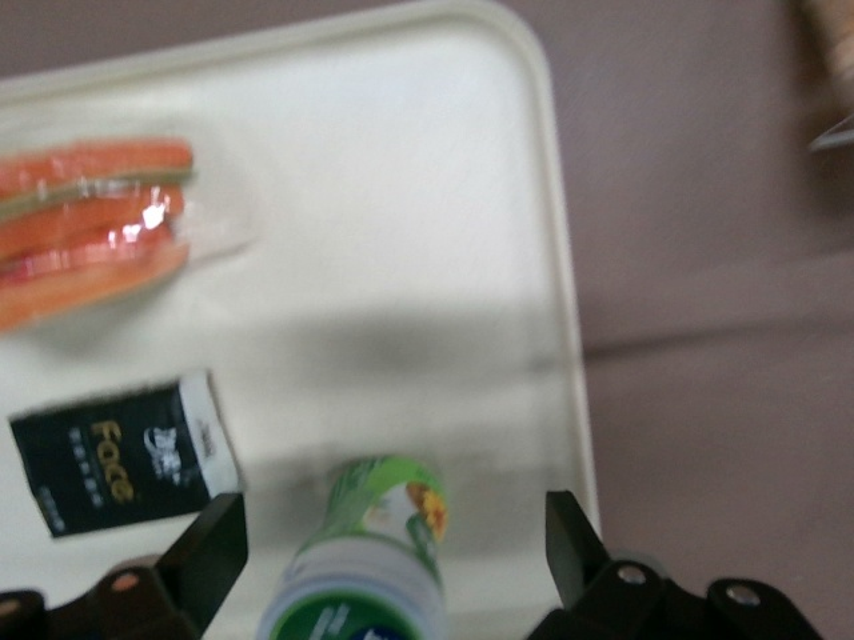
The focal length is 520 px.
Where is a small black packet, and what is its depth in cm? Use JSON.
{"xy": [143, 454], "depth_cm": 19.8}
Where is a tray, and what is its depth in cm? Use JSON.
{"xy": [392, 314], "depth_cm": 21.1}
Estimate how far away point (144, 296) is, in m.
0.217
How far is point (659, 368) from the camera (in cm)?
20.9
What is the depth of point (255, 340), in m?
0.217
